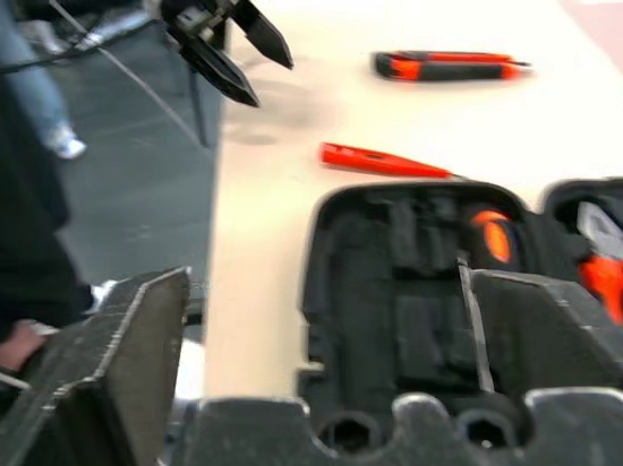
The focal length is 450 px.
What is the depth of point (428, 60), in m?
0.443
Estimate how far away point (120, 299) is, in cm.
7.5
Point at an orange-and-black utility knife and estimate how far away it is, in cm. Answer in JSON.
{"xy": [400, 65], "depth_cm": 44.1}
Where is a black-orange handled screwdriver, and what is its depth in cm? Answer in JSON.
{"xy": [336, 155], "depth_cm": 36.3}
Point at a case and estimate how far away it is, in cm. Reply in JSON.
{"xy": [390, 334], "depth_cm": 26.4}
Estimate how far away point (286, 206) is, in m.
0.350
